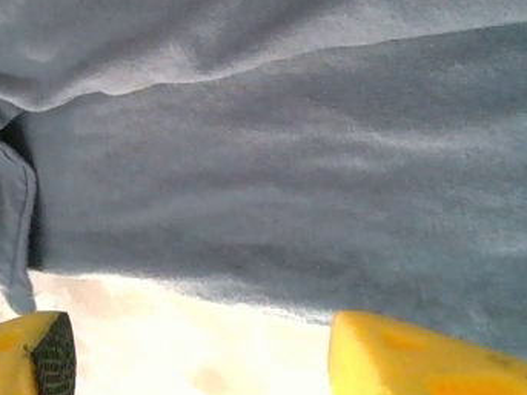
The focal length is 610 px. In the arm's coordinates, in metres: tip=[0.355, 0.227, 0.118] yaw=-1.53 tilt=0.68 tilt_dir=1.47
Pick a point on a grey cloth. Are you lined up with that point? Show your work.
Grey cloth: at (314, 14)
Spot straight below the gripper: (433, 132)
Error right in the image ≈ -0.040 m
Error up in the image ≈ 0.029 m
Image right, in the arm's axes = (cos(yaw), sin(yaw)) = (cos(-1.53), sin(-1.53)) = (0.041, -0.999)
Image up, in the arm's axes = (-sin(yaw), cos(yaw)) = (0.999, 0.041)
Move = error right × image right + error up × image up = -0.040 × (0.041, -0.999) + 0.029 × (0.999, 0.041) = (0.027, 0.041) m
New position = tip + move = (0.355, 0.227) + (0.027, 0.041) = (0.382, 0.268) m
Length of the move = √(0.027² + 0.041²) = 0.049 m
Lined up (within 0.02 m)? 0.049 ≥ 0.02, so no
